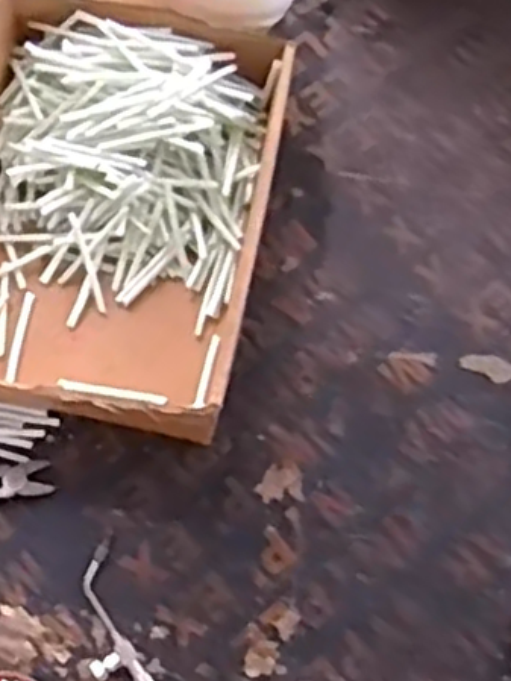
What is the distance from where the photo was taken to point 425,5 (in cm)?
87.6

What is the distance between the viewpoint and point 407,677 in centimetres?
67.8

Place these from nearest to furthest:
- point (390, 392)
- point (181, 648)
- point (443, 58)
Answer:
point (181, 648)
point (390, 392)
point (443, 58)

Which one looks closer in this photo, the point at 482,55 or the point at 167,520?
the point at 167,520

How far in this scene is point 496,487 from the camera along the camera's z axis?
2.355ft

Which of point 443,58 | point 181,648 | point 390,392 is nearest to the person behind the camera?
point 181,648

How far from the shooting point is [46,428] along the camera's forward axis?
0.709m

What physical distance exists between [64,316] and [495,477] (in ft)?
1.150

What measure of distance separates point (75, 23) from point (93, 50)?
3.3 centimetres

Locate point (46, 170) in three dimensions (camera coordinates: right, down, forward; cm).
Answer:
(-16.5, -13.3, 73.7)

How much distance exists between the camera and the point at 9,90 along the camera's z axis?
29.76 inches

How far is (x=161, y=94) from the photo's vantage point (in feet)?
2.379

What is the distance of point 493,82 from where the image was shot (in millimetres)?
853

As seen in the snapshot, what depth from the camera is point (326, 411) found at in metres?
0.738

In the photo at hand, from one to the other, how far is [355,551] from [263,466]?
9.2 cm

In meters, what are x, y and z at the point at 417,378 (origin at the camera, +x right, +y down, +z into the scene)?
(0.126, 0.030, 0.753)

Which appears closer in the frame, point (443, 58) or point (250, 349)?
point (250, 349)

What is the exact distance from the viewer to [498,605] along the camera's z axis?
2.300ft

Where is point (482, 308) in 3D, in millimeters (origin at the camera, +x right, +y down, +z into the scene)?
(182, -25, 777)

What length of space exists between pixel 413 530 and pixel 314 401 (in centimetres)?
12.1

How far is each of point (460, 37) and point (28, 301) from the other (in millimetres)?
454

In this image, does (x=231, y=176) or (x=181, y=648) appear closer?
(x=181, y=648)

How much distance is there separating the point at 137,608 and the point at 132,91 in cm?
38.7
